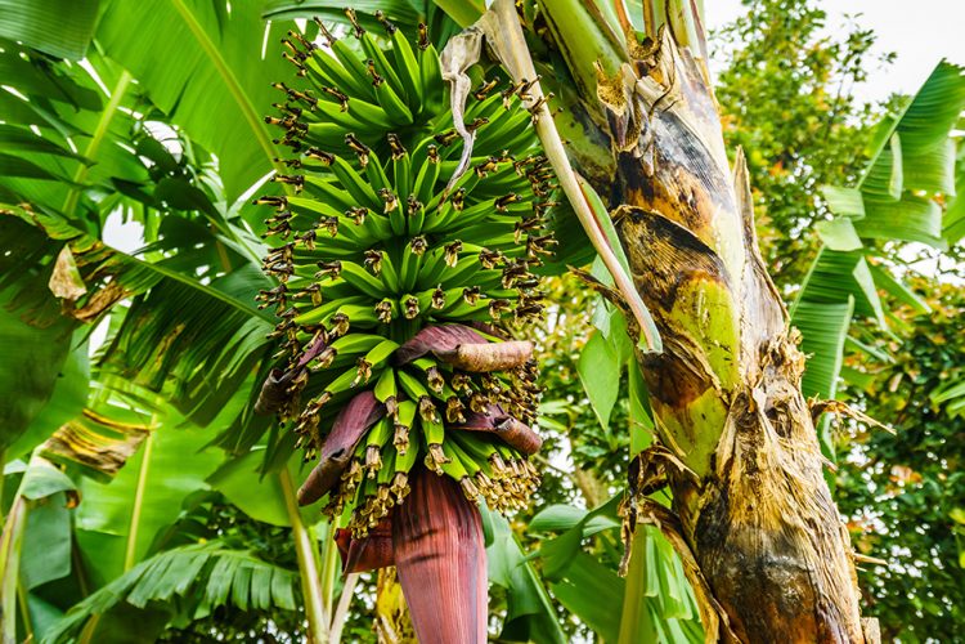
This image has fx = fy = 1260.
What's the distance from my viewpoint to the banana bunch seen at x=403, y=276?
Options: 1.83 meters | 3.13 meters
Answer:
1.83 meters
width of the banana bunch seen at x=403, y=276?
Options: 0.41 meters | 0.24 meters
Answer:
0.41 meters
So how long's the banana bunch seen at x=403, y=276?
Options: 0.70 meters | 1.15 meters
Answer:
0.70 meters
